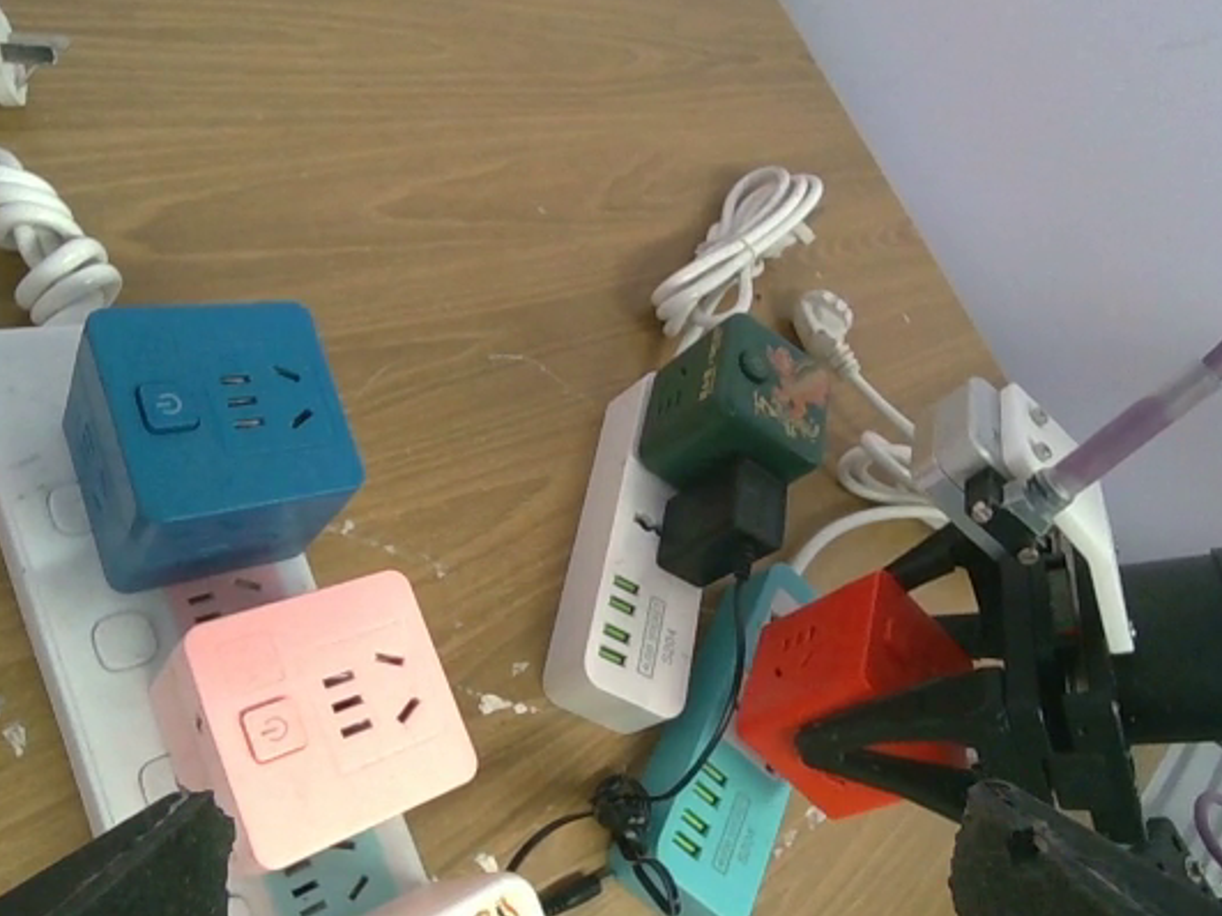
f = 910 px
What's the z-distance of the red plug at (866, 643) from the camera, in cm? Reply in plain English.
The camera sees the red plug at (866, 643) at a depth of 30.4 centimeters.
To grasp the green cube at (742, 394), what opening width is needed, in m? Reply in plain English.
A grasp on the green cube at (742, 394) requires a jaw opening of about 0.074 meters.
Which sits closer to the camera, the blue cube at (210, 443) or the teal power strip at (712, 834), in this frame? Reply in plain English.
Of the teal power strip at (712, 834) and the blue cube at (210, 443), the one nearer the lens is the blue cube.
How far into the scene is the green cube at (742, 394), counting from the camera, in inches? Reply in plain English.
Seen from the camera, the green cube at (742, 394) lies at a depth of 13.8 inches.
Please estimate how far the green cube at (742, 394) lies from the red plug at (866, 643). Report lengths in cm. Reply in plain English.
The real-world distance between the green cube at (742, 394) and the red plug at (866, 643) is approximately 10.7 centimeters.
